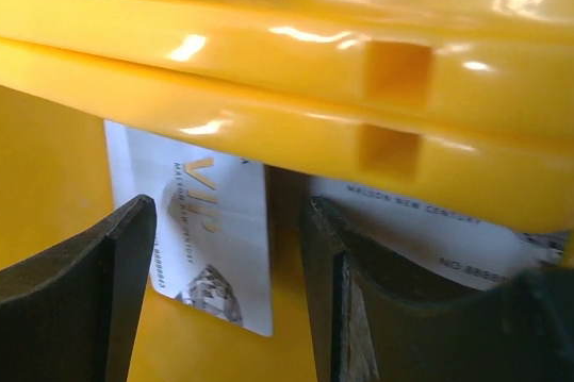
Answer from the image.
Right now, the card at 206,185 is 11 millimeters from the gripper tips.
